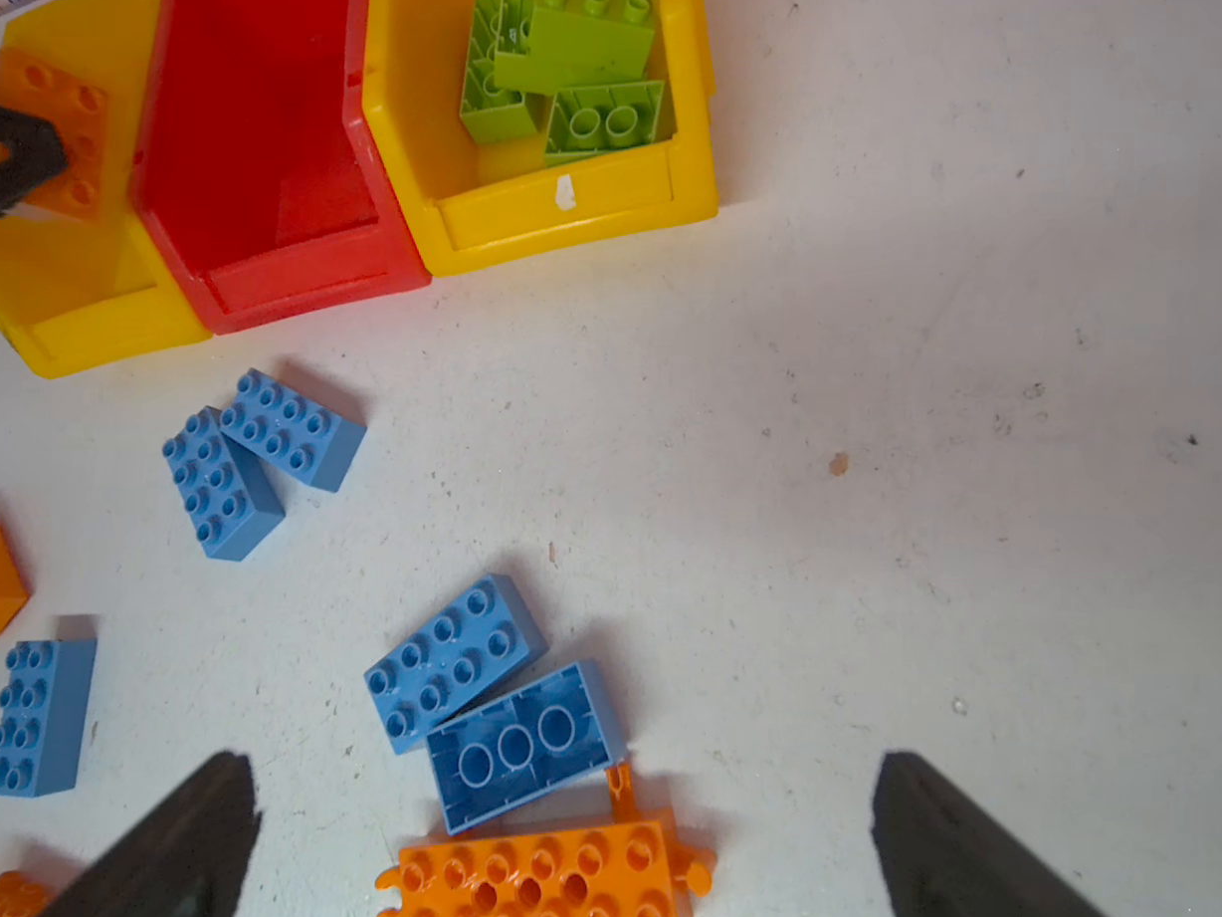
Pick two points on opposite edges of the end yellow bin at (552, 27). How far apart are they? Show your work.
True span ≈ 12.8 cm
Opposite edges: (368, 53), (703, 7)
Span in the image = √((703 - 368)² + (53 - 7)²) = 338 px
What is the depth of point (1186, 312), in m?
0.216
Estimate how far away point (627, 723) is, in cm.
23.9
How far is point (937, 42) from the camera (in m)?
0.269
